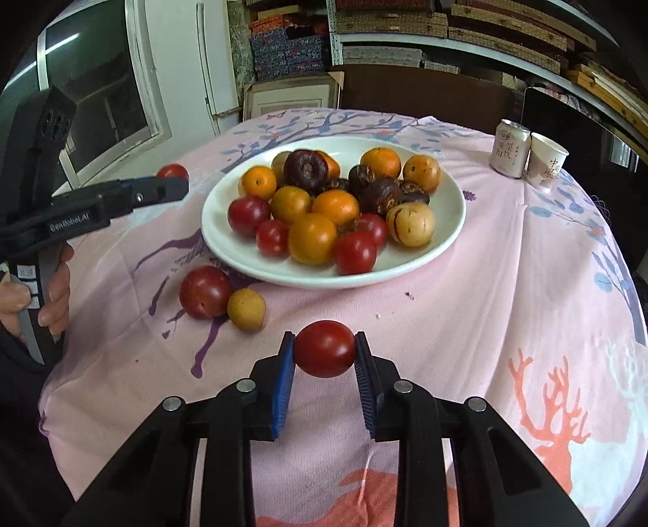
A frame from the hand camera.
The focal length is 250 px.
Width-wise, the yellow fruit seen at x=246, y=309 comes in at three centimetres.
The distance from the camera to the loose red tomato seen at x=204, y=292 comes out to sixteen centimetres.
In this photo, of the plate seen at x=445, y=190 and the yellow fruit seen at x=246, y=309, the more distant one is the plate.
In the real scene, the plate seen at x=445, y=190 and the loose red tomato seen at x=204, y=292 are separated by twenty-four centimetres, point to point.
